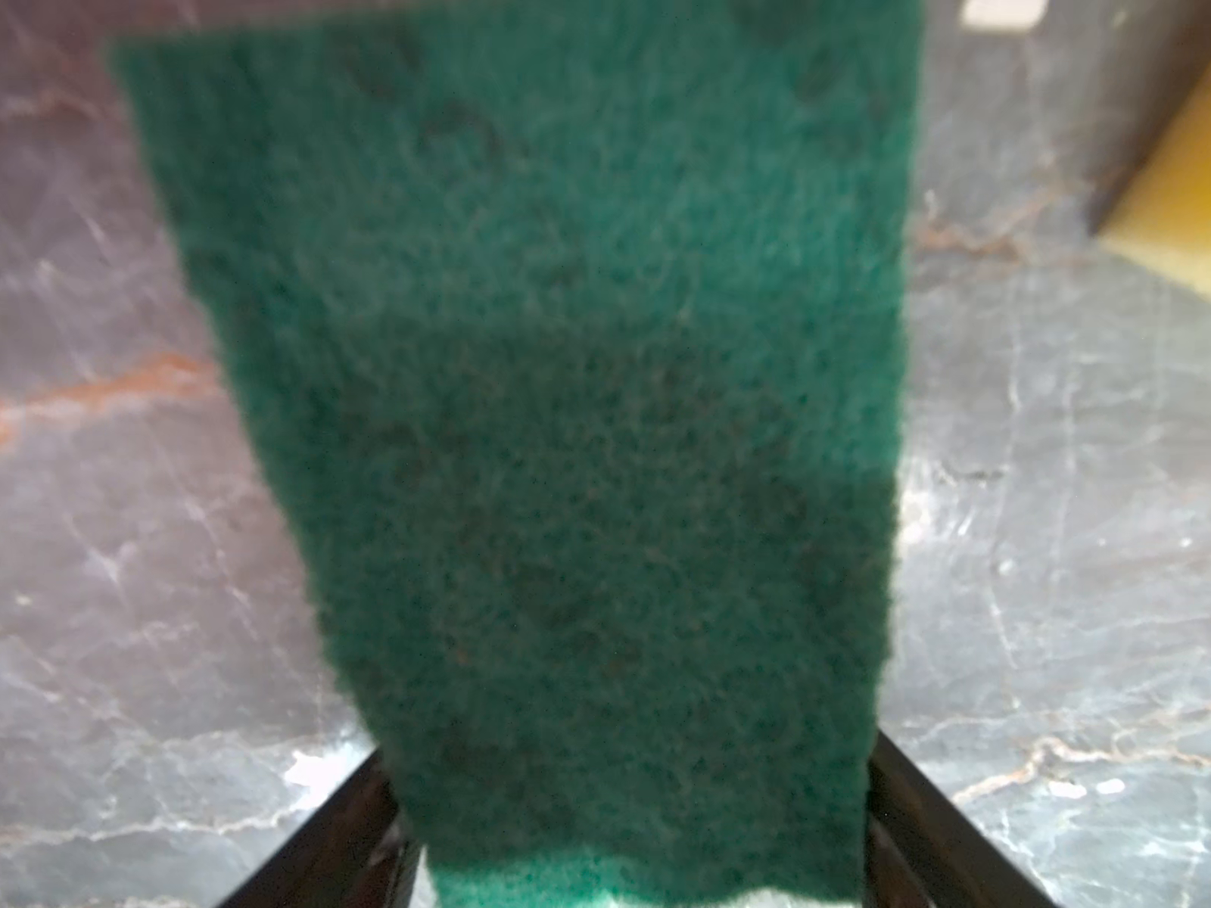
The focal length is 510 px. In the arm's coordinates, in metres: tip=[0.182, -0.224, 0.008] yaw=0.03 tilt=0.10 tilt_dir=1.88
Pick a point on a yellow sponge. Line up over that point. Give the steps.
Yellow sponge: pixel (1209, 213)
Spot straight below the gripper: (627, 732)
Error right in the picture ~ 0.061 m
Error up in the picture ~ 0.084 m
Picture right, in the arm's axes = (cos(yaw), sin(yaw)) = (cos(0.03), sin(0.03)) = (1.000, 0.030)
Picture up, in the arm's axes = (-sin(yaw), cos(yaw)) = (-0.030, 1.000)
Move = error right * picture right + error up * picture up = 0.061 * (1.000, 0.030) + 0.084 * (-0.030, 1.000) = (0.058, 0.086) m
Target = tip + move = (0.182, -0.224) + (0.058, 0.086) = (0.240, -0.138) m
Distance to move = sqrt(0.058**2 + 0.086**2) = 0.104 m
Lined up to begin with (within 0.02 m)? 0.104 >= 0.02, so no
